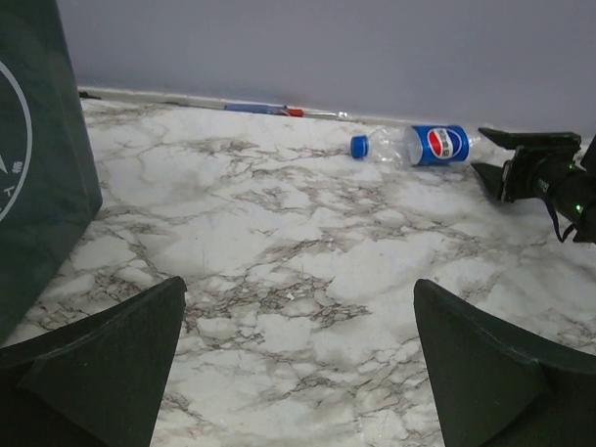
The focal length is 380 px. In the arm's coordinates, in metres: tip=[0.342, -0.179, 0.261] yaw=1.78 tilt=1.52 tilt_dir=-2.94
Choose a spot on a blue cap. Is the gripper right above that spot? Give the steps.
Blue cap: pixel (359, 146)
Going straight down, the gripper lands at: (246, 422)
Gap right in the picture ≈ 0.119 m
Gap up in the picture ≈ 0.362 m
Picture right, in the arm's axes = (cos(yaw), sin(yaw)) = (cos(1.78), sin(1.78)) = (-0.208, 0.978)
Picture up, in the arm's axes = (-sin(yaw), cos(yaw)) = (-0.978, -0.208)
Move = gap right × picture right + gap up × picture up = 0.119 × (-0.208, 0.978) + 0.362 × (-0.978, -0.208) = (-0.379, 0.041) m
New position = tip + move = (0.342, -0.179) + (-0.379, 0.041) = (-0.037, -0.138) m
Length of the move = √((-0.379)² + 0.041²) = 0.381 m
Lined up (within 0.02 m)? 0.381 ≥ 0.02, so no
